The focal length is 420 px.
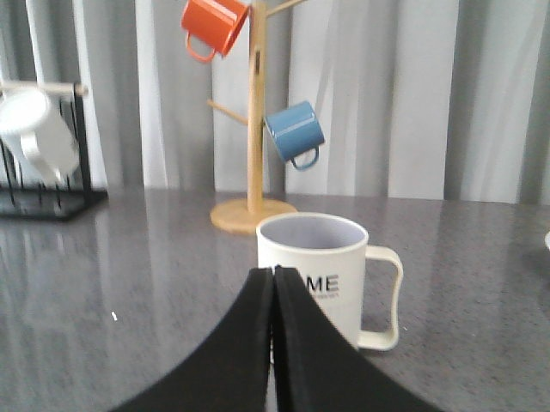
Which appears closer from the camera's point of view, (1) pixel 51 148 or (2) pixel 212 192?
(1) pixel 51 148

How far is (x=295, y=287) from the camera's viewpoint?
10.0 cm

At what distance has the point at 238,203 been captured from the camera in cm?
66.6

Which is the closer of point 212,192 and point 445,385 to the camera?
point 445,385

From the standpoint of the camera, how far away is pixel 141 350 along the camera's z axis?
336 mm

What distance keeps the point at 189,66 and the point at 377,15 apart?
13.13 inches

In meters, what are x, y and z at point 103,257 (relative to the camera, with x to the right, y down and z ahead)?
(-0.195, 0.072, 0.493)

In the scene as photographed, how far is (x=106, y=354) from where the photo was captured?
330mm

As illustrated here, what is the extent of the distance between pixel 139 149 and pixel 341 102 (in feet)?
1.280

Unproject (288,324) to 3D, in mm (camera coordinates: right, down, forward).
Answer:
(3, 25, 84)

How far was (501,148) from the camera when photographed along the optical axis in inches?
27.95

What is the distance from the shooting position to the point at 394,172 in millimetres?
750

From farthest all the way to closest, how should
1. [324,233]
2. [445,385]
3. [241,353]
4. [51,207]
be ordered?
[51,207] → [324,233] → [445,385] → [241,353]

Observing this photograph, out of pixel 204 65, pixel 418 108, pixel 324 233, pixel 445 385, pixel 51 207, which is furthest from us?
pixel 204 65

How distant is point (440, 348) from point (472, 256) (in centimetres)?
21.4

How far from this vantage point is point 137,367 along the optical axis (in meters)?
0.317

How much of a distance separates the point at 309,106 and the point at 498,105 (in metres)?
0.329

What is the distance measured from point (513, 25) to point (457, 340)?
1.739 feet

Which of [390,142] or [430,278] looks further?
[390,142]

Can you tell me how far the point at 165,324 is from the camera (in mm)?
371

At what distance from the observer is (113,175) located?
81.8 centimetres

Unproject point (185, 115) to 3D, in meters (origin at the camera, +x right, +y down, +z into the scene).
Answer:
(-0.161, -0.150, 0.788)
